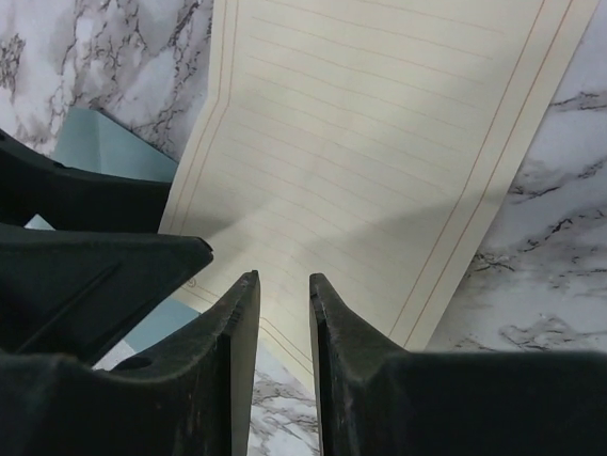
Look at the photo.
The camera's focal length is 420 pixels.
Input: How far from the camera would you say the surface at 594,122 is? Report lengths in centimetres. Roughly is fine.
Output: 13 cm
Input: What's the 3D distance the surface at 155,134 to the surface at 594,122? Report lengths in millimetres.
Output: 220 mm
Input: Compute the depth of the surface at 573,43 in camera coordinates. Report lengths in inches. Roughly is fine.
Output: 5 in
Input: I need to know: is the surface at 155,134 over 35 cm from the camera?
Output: No
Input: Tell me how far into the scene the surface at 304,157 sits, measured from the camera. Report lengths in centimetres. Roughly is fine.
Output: 19 cm
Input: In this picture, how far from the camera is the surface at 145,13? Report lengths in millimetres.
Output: 218 mm
